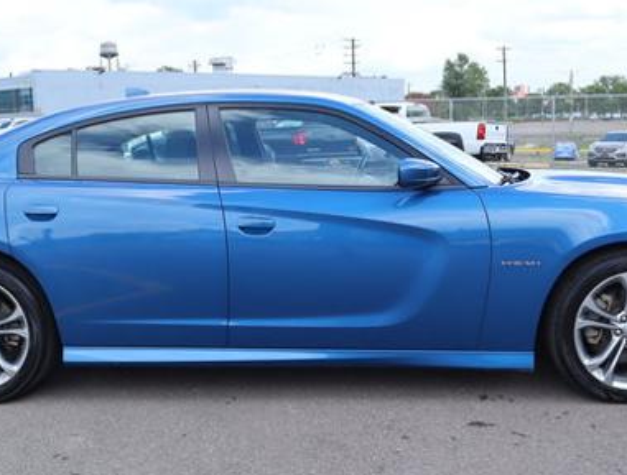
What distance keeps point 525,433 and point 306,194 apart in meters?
1.49

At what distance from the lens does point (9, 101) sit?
69222 mm

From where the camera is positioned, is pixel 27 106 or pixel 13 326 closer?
pixel 13 326

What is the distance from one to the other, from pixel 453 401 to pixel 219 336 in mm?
1198

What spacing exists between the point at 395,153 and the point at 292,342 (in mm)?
1055

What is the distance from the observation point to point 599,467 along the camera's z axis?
355 cm

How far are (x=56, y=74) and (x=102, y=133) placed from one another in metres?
64.0

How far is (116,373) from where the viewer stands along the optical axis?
4.84 meters

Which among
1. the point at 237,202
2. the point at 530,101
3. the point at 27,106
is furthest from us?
the point at 27,106

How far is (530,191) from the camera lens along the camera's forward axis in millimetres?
4274

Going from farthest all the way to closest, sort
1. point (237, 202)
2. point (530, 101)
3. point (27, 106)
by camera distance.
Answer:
point (27, 106), point (530, 101), point (237, 202)

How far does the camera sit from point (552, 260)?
4.13 m

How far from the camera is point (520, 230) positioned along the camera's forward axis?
4.13m

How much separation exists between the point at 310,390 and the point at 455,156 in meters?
1.41

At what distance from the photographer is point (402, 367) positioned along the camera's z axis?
14.8ft

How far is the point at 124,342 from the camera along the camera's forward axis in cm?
432

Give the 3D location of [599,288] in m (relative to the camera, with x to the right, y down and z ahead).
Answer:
(1.36, 0.24, 4.20)

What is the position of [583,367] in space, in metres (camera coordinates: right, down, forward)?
(1.31, 0.63, 4.25)

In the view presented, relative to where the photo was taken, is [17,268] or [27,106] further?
[27,106]

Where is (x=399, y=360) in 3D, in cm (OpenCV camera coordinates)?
(42, 60, 426)

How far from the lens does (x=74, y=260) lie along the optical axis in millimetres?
4202

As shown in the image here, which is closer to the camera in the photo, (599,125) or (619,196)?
(619,196)

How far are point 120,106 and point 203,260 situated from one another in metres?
0.97
